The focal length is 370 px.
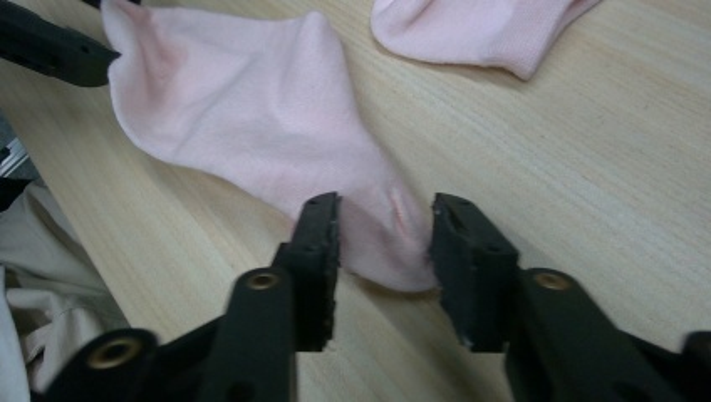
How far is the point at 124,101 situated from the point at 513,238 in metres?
0.148

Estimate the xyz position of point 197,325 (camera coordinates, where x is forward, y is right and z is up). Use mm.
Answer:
(128, -56, -44)

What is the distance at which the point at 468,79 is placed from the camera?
5.23 inches

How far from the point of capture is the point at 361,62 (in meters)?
0.146

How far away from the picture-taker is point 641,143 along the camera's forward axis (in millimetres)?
112

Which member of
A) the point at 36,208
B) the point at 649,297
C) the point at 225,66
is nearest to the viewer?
the point at 649,297

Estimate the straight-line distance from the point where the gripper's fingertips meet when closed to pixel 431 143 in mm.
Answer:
36

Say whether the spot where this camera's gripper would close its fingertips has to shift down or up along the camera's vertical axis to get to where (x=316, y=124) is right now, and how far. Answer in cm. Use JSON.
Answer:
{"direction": "up", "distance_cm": 3.1}

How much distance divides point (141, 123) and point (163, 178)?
0.024 metres

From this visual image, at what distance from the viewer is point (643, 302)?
0.100 m

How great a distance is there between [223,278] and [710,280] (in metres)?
0.148

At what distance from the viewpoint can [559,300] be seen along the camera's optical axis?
6.2cm

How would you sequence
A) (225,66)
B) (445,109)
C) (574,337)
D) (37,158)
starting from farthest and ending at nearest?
(37,158)
(225,66)
(445,109)
(574,337)

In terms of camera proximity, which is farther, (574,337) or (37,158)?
(37,158)

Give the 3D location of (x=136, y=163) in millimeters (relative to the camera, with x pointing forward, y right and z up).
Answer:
(158, -95, 16)

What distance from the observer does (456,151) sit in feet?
0.413

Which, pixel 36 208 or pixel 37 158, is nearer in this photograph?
pixel 37 158

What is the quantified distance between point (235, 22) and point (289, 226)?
0.099 m

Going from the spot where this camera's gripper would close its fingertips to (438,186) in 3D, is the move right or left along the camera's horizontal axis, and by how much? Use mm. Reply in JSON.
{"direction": "right", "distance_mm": 19}

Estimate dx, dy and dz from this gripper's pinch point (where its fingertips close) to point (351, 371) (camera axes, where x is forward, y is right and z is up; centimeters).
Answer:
(0.0, -1.0, -4.6)

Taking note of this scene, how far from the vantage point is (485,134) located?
12.5 cm

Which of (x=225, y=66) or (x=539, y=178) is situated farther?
(x=225, y=66)

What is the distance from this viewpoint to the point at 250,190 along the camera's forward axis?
0.370 ft

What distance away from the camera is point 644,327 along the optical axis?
98 mm

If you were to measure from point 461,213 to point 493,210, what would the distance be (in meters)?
0.038

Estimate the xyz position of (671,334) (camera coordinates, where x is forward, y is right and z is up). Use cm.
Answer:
(9.7, 8.5, -3.6)

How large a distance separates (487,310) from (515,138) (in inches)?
2.85
